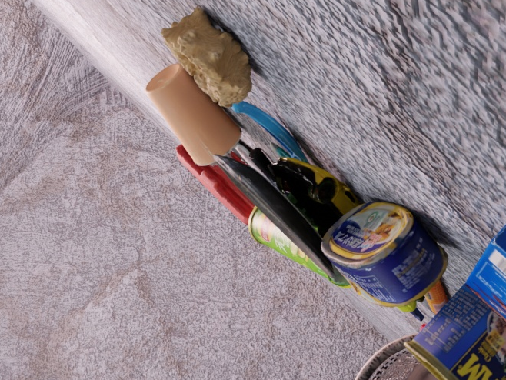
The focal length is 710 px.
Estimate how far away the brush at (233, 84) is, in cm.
64.3
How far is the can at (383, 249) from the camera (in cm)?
59.7
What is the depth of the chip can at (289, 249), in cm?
97.8
